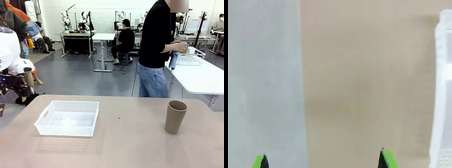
<question>Tell me how much more distant point (280, 10) is than point (328, 107). Measure in cm. Just the number.</question>
<answer>86.0</answer>
<question>Tell me how much more distant point (298, 155) is than point (393, 109). Measure in cm. Just the number.</question>
<answer>100.1</answer>
<question>What distance is there between point (328, 107) and point (276, 12)? Measure in cm. Just the number.</question>
<answer>107.4</answer>
<question>Could you estimate how far point (276, 12) is from the camera? Measure in cm. Just the number.</question>
<answer>119.2</answer>
<question>Quick one: depth of point (239, 72)? Measure in cm. Just the number.</question>
<answer>132.4</answer>
<question>i need the depth for point (295, 84)
Measure in cm. Just the number.</question>
<answer>122.6</answer>
<question>I want to know how far point (295, 84) is from point (280, 10). Measure in cm. Just the number.</question>
<answer>49.1</answer>
